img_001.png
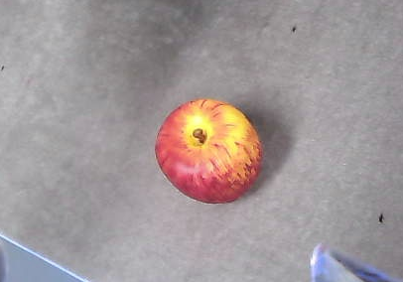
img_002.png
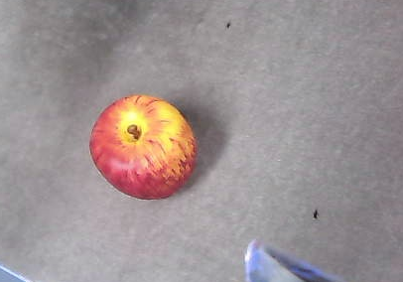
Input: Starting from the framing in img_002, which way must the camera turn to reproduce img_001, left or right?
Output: Left.
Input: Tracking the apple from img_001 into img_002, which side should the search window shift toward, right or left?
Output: Left.
